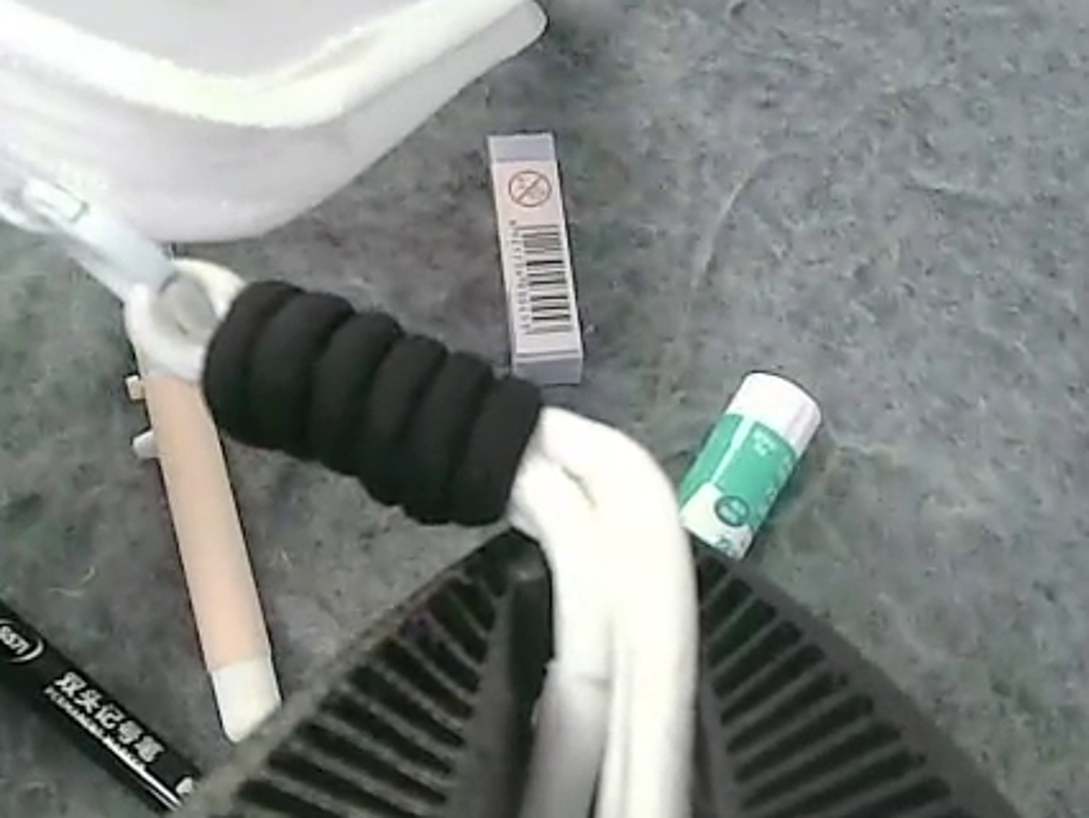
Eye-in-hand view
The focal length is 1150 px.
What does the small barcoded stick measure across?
about 0.7 inches
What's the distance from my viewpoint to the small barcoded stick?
about 11.0 inches
